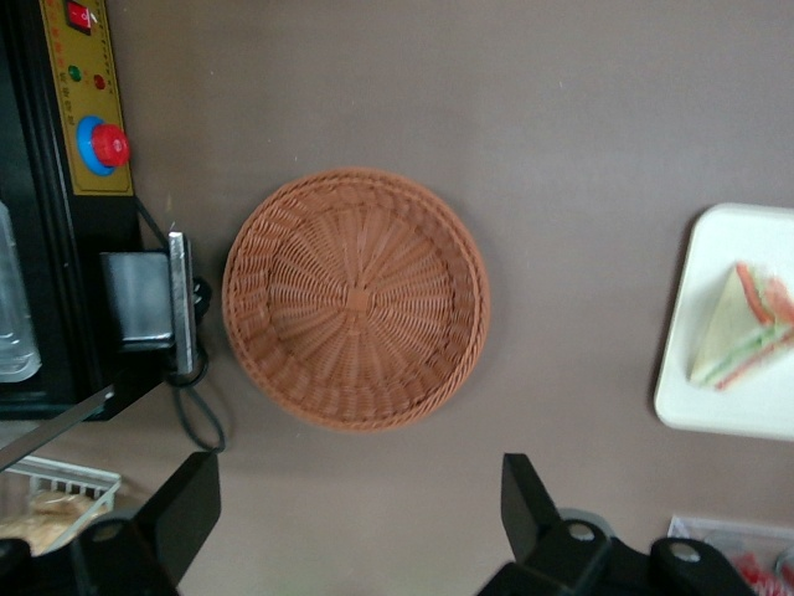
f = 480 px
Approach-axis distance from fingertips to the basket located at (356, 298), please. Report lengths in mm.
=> Around 397mm
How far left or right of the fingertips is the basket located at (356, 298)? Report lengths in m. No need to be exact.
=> Left by 0.04m
